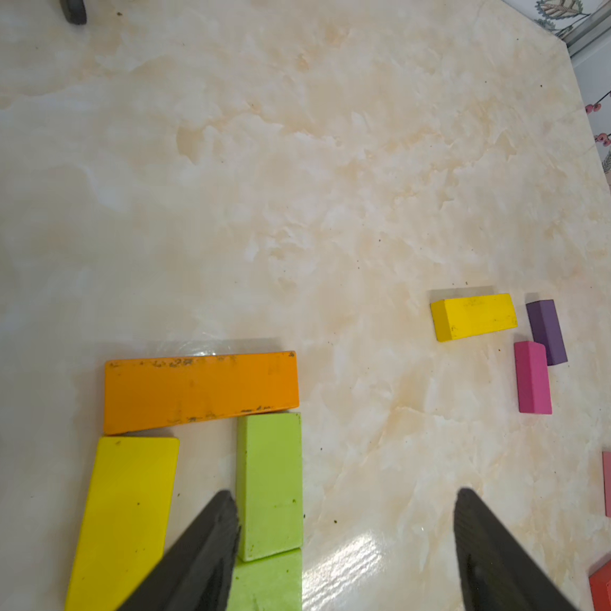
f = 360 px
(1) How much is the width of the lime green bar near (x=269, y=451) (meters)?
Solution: 0.031 m
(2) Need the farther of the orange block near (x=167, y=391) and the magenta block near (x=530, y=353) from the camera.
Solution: The magenta block
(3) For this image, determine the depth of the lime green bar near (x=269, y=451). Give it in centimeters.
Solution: 17.5 cm
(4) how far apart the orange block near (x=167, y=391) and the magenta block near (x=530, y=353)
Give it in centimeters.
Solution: 29.4 cm
